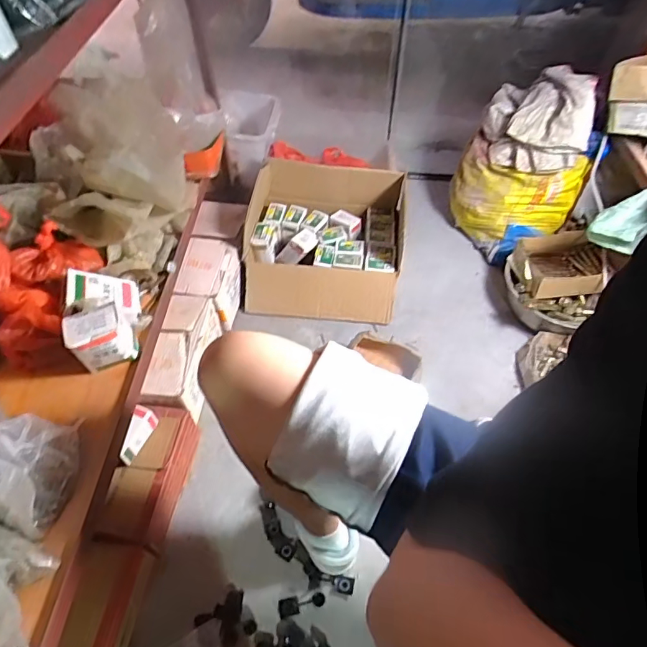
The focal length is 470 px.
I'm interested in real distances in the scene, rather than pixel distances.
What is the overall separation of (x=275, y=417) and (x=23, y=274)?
50.7cm

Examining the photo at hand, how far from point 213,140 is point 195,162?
5.7 cm

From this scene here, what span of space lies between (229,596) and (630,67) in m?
1.188

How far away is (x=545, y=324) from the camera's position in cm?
104.6

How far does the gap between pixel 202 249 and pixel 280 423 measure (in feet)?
2.382

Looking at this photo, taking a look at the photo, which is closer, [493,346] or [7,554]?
[7,554]

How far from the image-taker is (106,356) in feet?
2.235

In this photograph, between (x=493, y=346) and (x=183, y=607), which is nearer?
(x=183, y=607)

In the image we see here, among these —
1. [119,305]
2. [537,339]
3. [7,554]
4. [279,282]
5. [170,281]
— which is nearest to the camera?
[7,554]

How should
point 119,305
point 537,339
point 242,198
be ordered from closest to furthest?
point 119,305
point 537,339
point 242,198

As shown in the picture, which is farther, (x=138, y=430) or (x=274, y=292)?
(x=274, y=292)

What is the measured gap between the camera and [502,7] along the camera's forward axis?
1.485 metres

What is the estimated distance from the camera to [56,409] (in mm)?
677

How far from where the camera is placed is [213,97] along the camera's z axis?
40.33 inches

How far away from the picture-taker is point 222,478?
918 millimetres

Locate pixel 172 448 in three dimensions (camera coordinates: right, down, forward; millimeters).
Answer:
(-275, 228, 852)

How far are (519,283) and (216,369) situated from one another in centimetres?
78.9

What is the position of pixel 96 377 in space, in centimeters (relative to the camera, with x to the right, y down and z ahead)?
(-33.9, 8.1, 70.1)

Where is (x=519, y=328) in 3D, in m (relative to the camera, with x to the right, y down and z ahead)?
(0.456, 0.011, 1.093)

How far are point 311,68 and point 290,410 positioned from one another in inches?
66.82

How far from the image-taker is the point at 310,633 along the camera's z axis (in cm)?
75.7

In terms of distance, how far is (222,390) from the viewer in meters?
0.511

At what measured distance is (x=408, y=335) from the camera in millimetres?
1113
